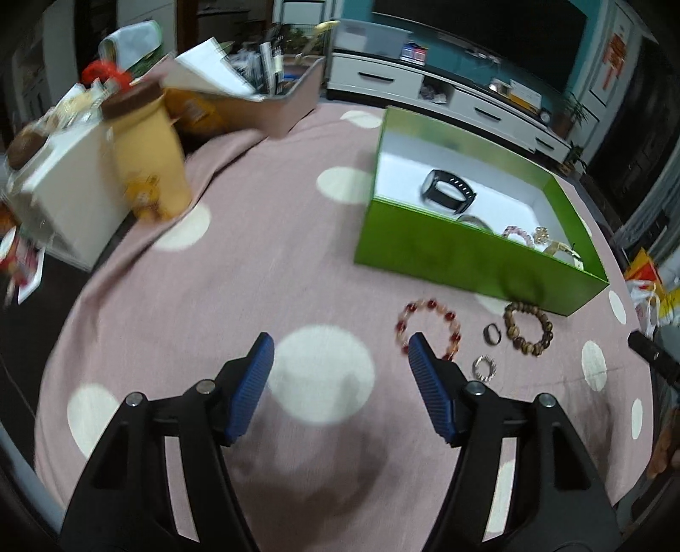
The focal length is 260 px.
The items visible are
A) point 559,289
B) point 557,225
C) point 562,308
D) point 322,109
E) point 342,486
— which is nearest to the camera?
point 342,486

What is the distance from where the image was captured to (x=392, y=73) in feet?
4.315

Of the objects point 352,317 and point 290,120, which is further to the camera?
point 290,120

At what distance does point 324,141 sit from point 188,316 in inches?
11.38

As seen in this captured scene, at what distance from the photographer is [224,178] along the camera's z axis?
26.7cm

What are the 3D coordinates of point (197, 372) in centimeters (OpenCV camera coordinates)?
(-9.9, 7.2, 15.1)

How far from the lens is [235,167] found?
0.281m

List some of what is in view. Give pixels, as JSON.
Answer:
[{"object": "red bead bracelet", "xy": [429, 327]}]

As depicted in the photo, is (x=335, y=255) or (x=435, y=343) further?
(x=335, y=255)

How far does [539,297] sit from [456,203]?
13.9cm

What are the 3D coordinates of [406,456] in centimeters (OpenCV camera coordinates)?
(4.5, 12.5, 13.8)

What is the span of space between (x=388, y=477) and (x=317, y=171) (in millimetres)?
306

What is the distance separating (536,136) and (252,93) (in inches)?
85.45

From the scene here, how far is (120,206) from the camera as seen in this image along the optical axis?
0.675 ft

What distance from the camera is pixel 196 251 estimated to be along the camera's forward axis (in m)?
0.207

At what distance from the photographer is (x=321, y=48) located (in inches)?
51.56

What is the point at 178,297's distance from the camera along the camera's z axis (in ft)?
0.591

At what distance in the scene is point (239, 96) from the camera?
25.0 centimetres
